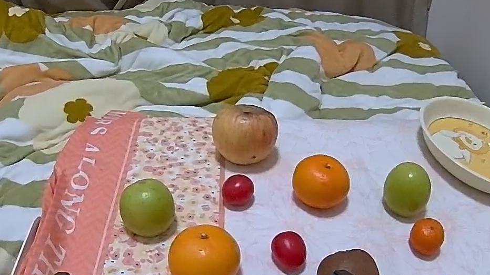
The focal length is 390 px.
If a caption for this image read 'the red cherry tomato near <287, 245> is on the right, the green apple near <147, 207> is on the left', would the caption contain an error?
A. no B. yes
A. no
If the gripper drifted off the green apple near <147, 207> and ended up over the red cherry tomato near <287, 245>, which way did it drift, right or left?
A. left B. right
B. right
